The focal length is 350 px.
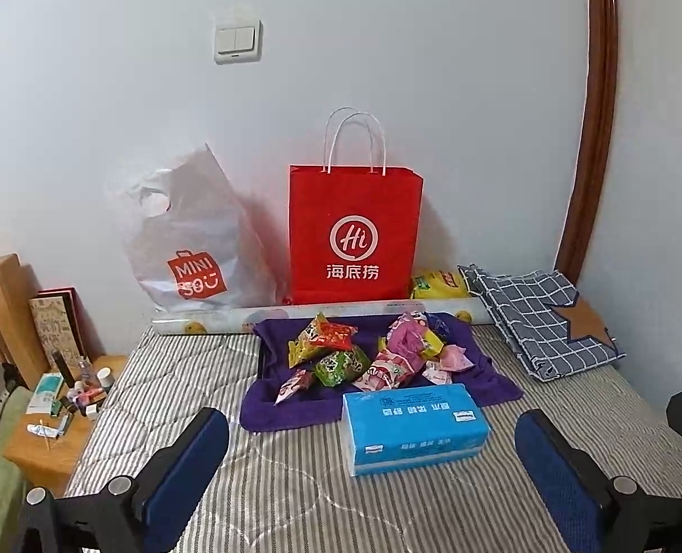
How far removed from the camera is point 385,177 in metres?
0.569

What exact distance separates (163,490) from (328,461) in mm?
333

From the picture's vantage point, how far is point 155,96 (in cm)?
54.7

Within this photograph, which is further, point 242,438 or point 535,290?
point 535,290

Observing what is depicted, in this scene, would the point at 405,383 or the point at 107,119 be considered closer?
the point at 405,383

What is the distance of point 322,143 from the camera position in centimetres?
63.8

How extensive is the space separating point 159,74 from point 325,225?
0.466m

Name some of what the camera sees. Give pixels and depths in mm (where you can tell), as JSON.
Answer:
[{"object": "yellow packet", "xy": [437, 284], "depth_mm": 707}, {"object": "red paper bag", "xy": [355, 233], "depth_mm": 613}, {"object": "white MINISO plastic bag", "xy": [191, 249], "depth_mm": 541}, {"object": "blue tissue pack", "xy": [411, 428], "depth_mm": 336}, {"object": "folded checked cloth", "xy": [542, 323], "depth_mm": 596}, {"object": "cluttered nightstand", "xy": [63, 417]}]

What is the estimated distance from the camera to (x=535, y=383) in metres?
0.478

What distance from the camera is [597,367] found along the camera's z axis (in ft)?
1.662

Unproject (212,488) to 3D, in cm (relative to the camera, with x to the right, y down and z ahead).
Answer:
(-14.7, 22.6, 30.9)

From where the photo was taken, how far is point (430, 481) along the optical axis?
1.072ft

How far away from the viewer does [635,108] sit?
1.622 feet

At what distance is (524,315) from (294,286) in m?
0.450

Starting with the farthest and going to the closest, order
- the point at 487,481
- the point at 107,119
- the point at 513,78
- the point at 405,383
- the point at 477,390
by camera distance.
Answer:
the point at 513,78
the point at 107,119
the point at 405,383
the point at 477,390
the point at 487,481

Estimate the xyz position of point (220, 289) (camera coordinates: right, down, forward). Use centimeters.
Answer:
(-21.2, 1.9, 58.5)

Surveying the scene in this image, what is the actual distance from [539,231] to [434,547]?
0.758 meters

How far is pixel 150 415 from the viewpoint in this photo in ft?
1.324
